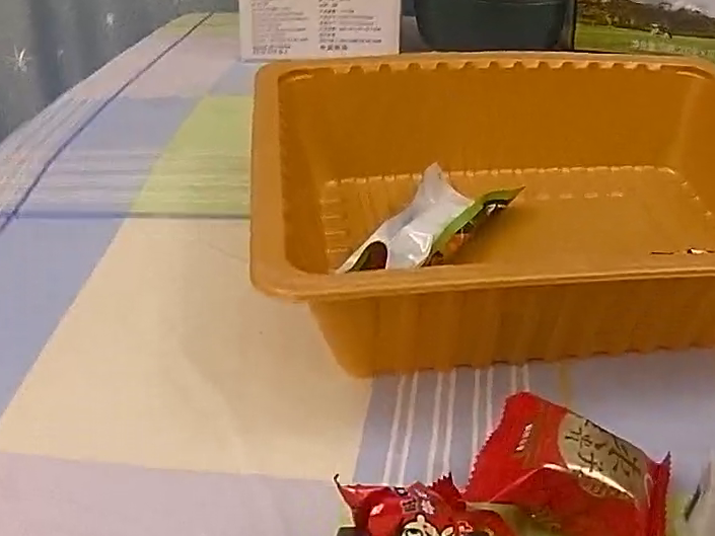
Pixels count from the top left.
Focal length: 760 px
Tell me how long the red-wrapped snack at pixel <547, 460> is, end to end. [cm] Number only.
6.4
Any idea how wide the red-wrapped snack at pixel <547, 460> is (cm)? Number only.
3.5
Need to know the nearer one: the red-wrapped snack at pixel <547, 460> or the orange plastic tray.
red-wrapped snack
